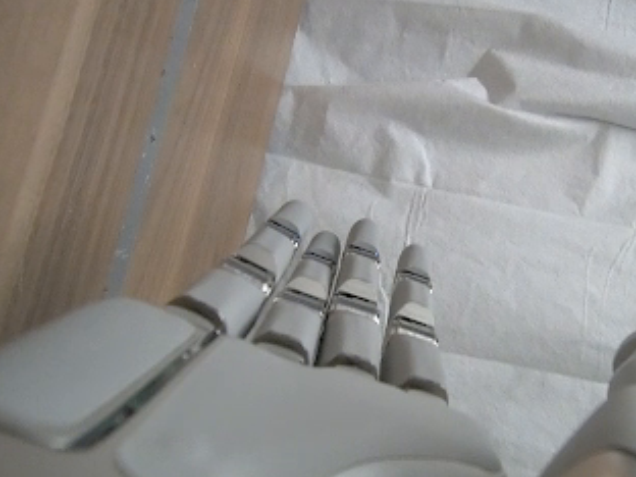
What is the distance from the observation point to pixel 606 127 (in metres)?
0.506

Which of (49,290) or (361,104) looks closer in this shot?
(49,290)

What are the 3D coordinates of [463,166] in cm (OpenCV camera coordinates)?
(17.8, -8.2, 52.9)

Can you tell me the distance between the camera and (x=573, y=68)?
1.666ft

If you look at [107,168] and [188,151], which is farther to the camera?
[188,151]

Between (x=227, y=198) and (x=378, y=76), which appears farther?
(x=378, y=76)

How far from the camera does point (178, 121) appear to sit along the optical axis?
0.318m

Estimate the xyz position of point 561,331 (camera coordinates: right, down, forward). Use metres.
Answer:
(0.288, 0.102, 0.482)

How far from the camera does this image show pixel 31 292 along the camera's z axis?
22.3 cm

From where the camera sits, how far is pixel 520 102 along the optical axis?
20.20 inches

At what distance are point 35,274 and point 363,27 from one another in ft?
1.478

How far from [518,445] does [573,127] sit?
1.195 ft

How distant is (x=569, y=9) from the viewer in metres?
0.540

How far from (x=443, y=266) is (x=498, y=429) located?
7.36 inches

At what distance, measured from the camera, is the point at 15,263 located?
8.25 inches

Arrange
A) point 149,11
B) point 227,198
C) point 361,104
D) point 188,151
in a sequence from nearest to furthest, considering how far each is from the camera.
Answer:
point 149,11, point 188,151, point 227,198, point 361,104

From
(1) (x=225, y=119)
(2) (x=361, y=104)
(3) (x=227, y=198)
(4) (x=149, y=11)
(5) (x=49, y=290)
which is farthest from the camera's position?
(2) (x=361, y=104)

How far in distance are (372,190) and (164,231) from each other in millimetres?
263

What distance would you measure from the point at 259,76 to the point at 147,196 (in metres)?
0.204

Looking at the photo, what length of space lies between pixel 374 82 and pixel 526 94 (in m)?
0.185

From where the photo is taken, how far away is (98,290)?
27.3cm

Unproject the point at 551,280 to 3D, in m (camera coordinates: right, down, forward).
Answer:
(0.279, 0.046, 0.492)

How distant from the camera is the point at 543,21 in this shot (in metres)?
0.521
